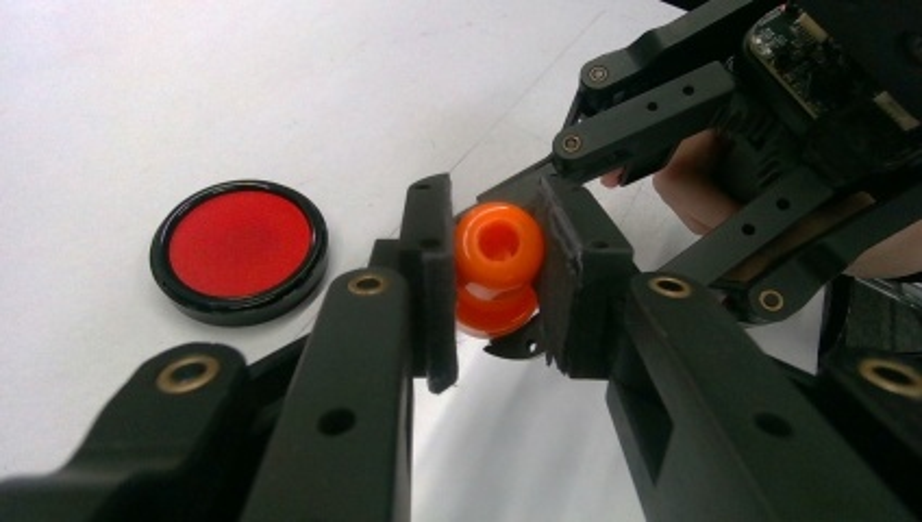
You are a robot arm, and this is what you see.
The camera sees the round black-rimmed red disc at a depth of 8 in.
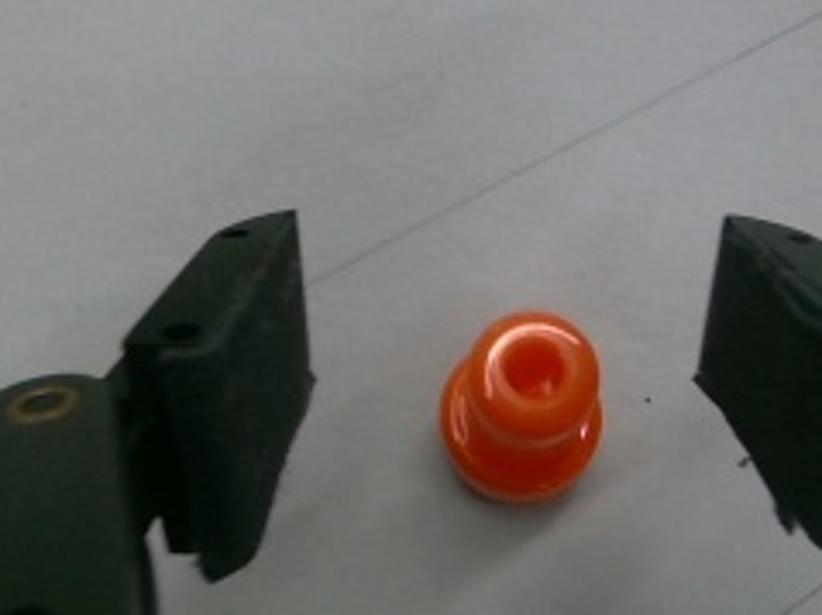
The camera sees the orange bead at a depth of 4 in.
